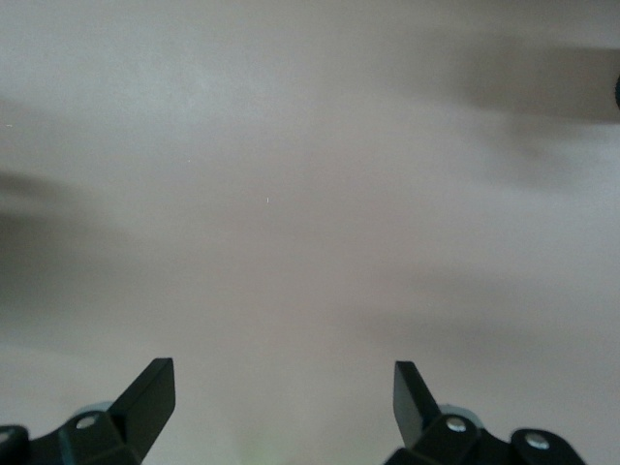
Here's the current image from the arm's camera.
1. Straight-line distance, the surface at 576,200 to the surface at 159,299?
654mm
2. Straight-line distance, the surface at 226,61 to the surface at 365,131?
221mm
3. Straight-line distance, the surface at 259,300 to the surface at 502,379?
412mm
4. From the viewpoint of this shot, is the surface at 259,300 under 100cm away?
yes
